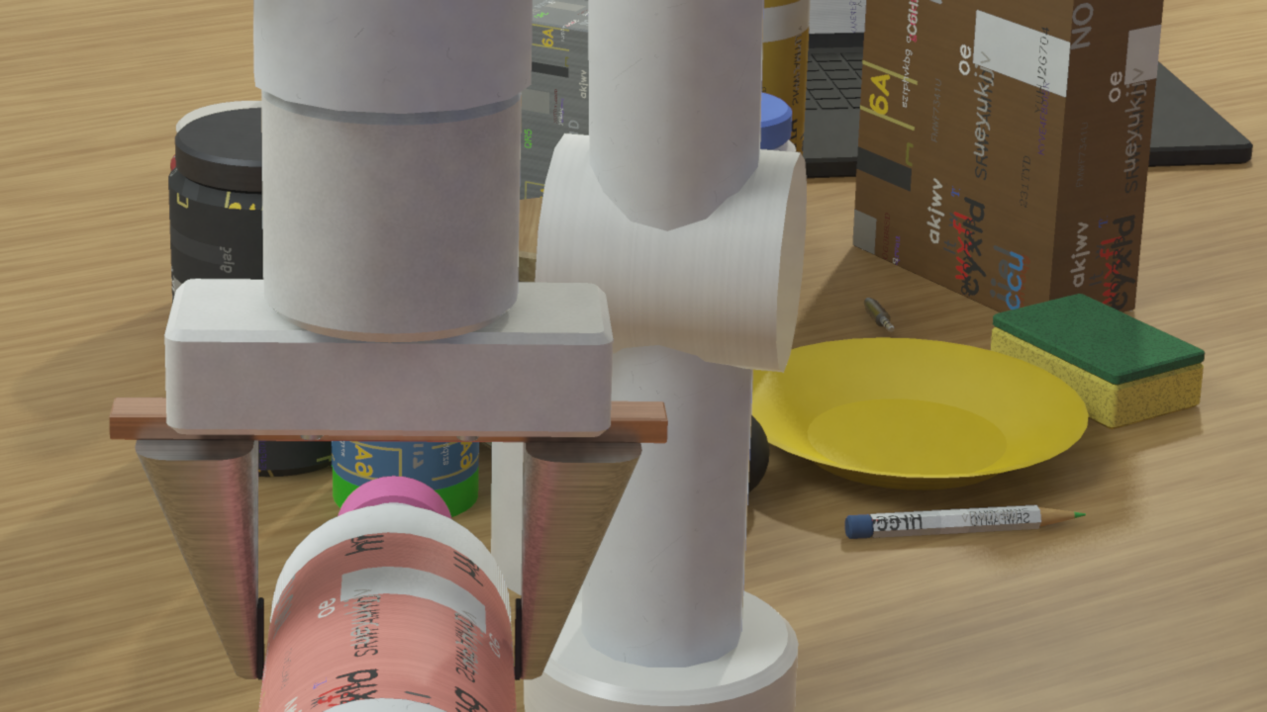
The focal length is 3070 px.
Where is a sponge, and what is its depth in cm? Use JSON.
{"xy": [1104, 358], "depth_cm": 142.2}
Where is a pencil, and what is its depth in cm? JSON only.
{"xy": [953, 521], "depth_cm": 130.4}
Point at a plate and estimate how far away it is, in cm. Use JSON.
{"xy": [916, 411], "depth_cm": 142.1}
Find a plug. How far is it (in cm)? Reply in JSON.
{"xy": [878, 313], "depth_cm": 152.7}
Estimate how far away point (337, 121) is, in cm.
63.5
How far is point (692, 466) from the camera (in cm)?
108.6
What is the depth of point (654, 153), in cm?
103.6
